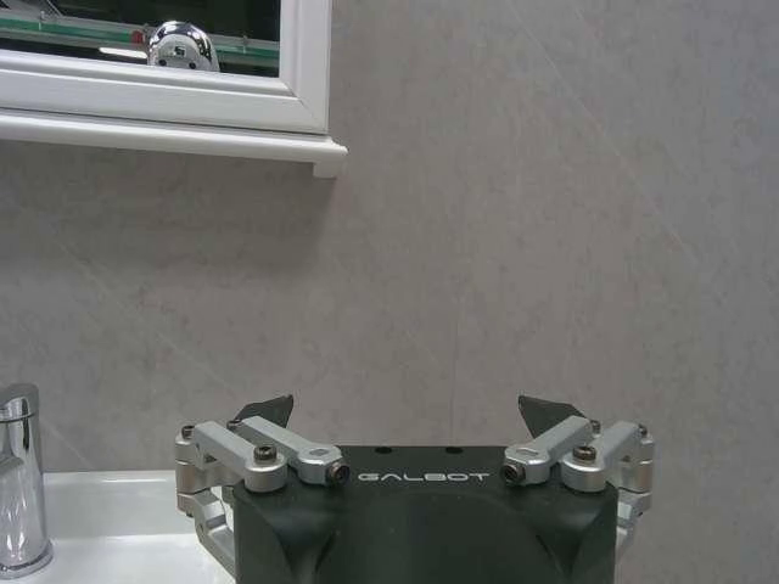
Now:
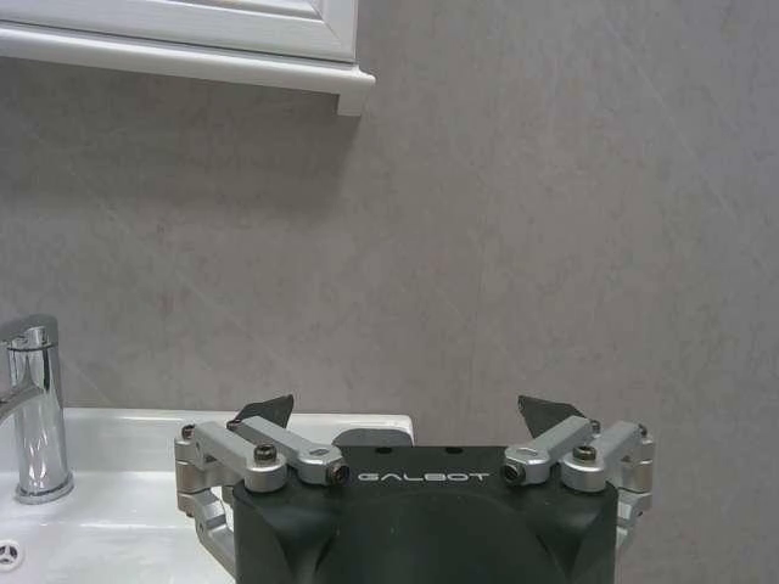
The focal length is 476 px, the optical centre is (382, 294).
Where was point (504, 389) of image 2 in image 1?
[484, 433]
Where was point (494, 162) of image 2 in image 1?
[465, 216]
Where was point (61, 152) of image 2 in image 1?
[43, 221]
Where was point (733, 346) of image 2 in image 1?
[702, 381]
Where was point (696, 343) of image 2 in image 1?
[668, 381]
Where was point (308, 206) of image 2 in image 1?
[287, 264]
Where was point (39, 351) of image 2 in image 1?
[20, 421]
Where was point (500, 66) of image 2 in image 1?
[467, 127]
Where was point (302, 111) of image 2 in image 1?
[279, 174]
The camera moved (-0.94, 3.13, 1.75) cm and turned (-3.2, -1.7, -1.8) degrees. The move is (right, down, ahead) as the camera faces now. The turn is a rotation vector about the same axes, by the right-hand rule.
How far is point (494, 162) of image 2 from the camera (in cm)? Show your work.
Same point in image 1: (465, 216)
Lens distortion: small
Without the rotation = (465, 216) rotated by (3.2, 1.7, 1.8) degrees = (483, 191)
Parallax in y = 191 − 162 = 29 px
Pixels from centre = 191 − 294 = -103 px
Depth = (focal length × move down − pixels from centre × move ahead) / parallax = (476 × 3.13 − (-103) × 1.75) / 29 = (1489.88 − (-180.25)) / 29 = 1670.13 / 29 = 57.6 cm
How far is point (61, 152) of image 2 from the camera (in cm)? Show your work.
Same point in image 1: (43, 221)
Lens distortion: small
Without the rotation = (43, 221) rotated by (3.2, 1.7, 1.8) degrees = (63, 185)
Parallax in y = 185 − 152 = 33 px
Pixels from centre = 185 − 294 = -109 px
Depth = (focal length × move down − pixels from centre × move ahead) / parallax = (476 × 3.13 − (-109) × 1.75) / 33 = (1489.88 − (-190.75)) / 33 = 1680.63 / 33 = 50.9 cm
